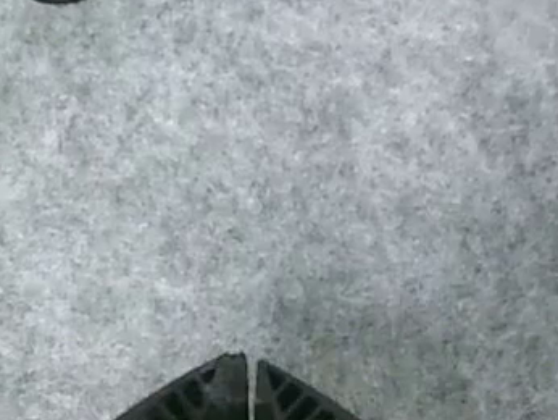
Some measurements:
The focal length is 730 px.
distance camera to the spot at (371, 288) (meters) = 0.138
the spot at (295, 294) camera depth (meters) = 0.139
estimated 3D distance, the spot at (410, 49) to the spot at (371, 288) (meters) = 0.048
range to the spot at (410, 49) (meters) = 0.145
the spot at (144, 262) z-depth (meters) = 0.142
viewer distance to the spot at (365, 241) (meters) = 0.140
